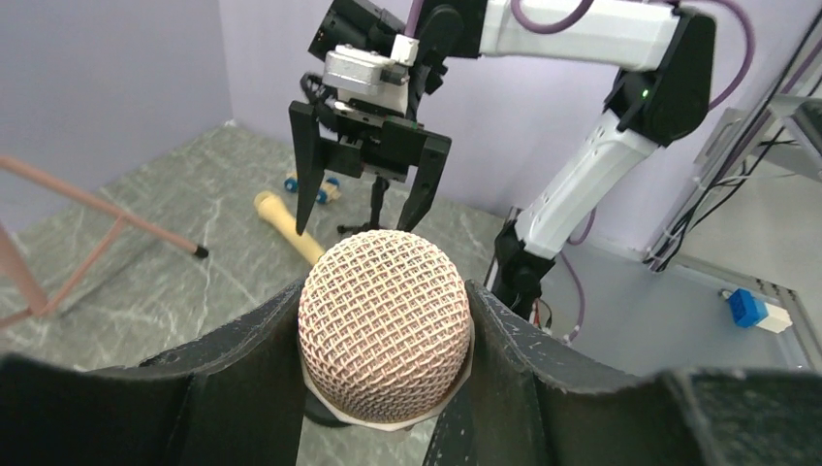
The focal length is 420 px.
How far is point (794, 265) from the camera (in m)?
0.836
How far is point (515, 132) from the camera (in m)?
0.807
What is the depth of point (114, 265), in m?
0.627
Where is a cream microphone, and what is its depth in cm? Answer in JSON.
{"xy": [386, 325], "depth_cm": 9.3}
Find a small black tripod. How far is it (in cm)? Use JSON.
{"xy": [378, 194], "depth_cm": 61.1}
